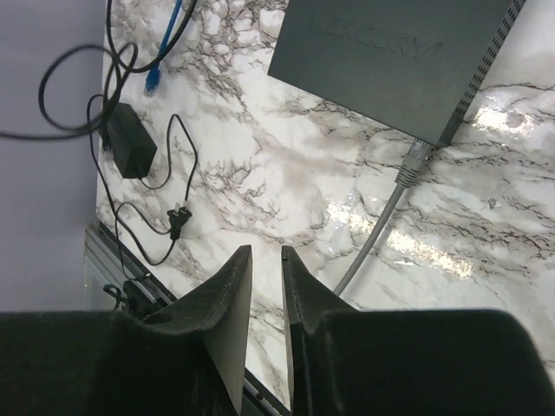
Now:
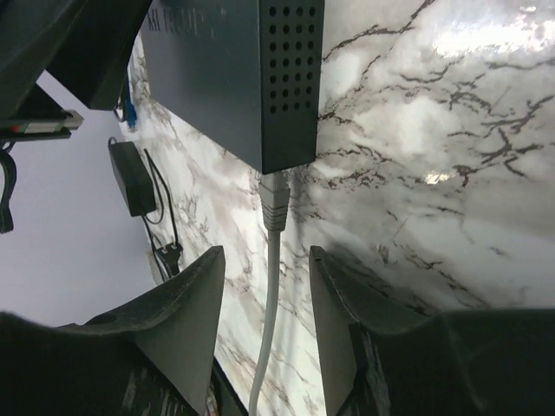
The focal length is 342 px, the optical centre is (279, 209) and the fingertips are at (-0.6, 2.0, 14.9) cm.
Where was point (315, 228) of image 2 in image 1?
[429, 189]
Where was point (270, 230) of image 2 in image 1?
[404, 186]
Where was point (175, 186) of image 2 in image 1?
[213, 154]
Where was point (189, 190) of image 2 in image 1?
[243, 158]
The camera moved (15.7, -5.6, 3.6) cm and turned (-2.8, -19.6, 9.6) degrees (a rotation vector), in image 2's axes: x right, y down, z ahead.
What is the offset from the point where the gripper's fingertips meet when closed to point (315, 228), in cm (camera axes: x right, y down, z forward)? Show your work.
In image 1: (429, 189)
Lens distortion: small
Without the rotation = (429, 189) rotated by (2.8, 19.6, -9.6) degrees = (593, 122)
Shift in x = 593 - 315 = 278 px
Pixels from centre = 593 - 279 = 314 px
Depth = (focal length × move right - pixels from centre × move ahead) / shift = (342 × 15.7 - 314 × 3.6) / 278 = (5369.4 - 1130.4) / 278 = 4239 / 278 = 15.2 cm
Right of the camera = (x - centre x) × depth / focal length = (315 - 279) × 15.2 / 342 = 1.6 cm
Down from the camera = (y - centre y) × depth / focal length = (228 - 209) × 15.2 / 342 = 0.8 cm
Offset = (right, down, depth) - fingertips = (1.6, 0.8, 15.2) - (-0.6, 2.0, 14.9) = (2.2, -1.2, 0.3) cm
Between the fingers? maybe
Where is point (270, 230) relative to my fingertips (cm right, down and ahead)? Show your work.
In image 1: (404, 186)
Lens distortion: small
Without the rotation = (404, 186) rotated by (2.8, 19.6, -9.6) degrees = (554, 126)
Shift in x = 554 - 270 = 284 px
Pixels from centre = 554 - 279 = 275 px
Depth = (focal length × move right - pixels from centre × move ahead) / shift = (342 × 15.7 - 275 × 3.6) / 284 = (5369.4 - 990) / 284 = 4379.4 / 284 = 15.4 cm
Right of the camera = (x - centre x) × depth / focal length = (270 - 279) × 15.4 / 342 = -0.4 cm
Down from the camera = (y - centre y) × depth / focal length = (230 - 209) × 15.4 / 342 = 0.9 cm
Offset = (right, down, depth) - fingertips = (-0.4, 0.9, 15.4) - (-0.6, 2.0, 14.9) = (0.2, -1.1, 0.5) cm
Between the fingers? maybe
